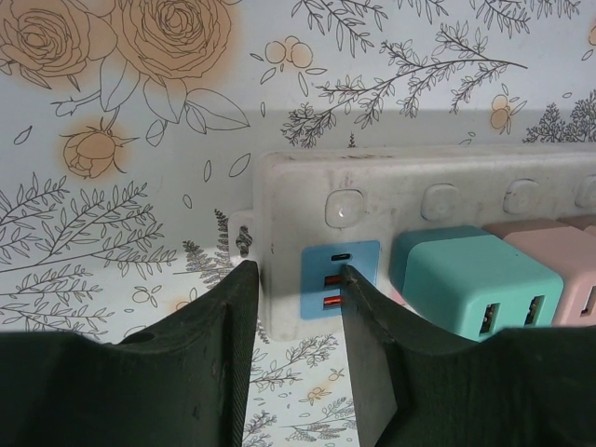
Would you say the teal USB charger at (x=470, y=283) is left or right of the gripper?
Right.
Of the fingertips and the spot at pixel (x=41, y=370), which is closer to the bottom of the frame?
The spot at pixel (x=41, y=370).
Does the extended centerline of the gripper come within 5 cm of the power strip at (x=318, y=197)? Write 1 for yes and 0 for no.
1
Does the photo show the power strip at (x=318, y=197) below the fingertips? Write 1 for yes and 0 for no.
0.
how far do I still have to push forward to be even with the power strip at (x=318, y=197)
1.2 cm.
